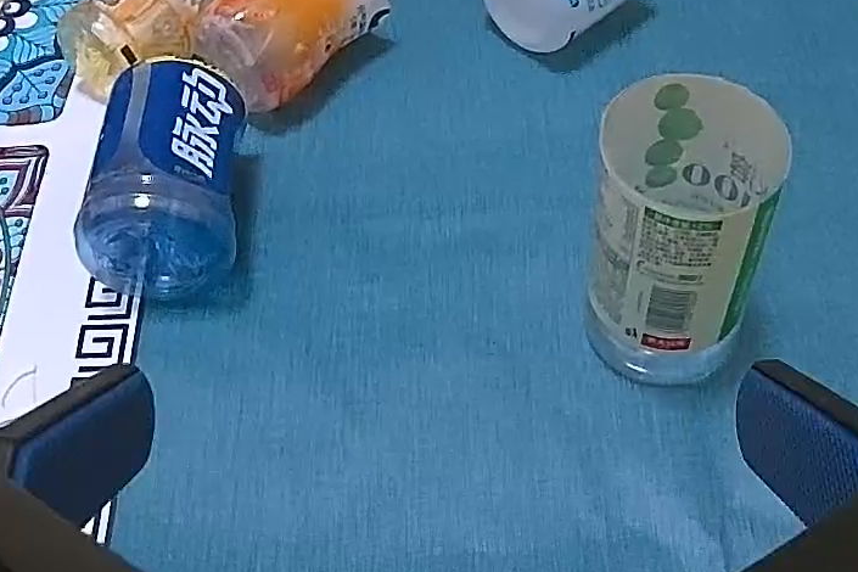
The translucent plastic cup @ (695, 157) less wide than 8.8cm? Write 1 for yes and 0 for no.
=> 1
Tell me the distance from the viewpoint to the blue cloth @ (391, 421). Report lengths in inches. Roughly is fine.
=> It's 13in away.
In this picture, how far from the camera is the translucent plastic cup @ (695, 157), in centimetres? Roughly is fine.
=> The camera is 30cm from the translucent plastic cup @ (695, 157).
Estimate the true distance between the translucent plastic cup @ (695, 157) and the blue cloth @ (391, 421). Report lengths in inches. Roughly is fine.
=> Around 6in.
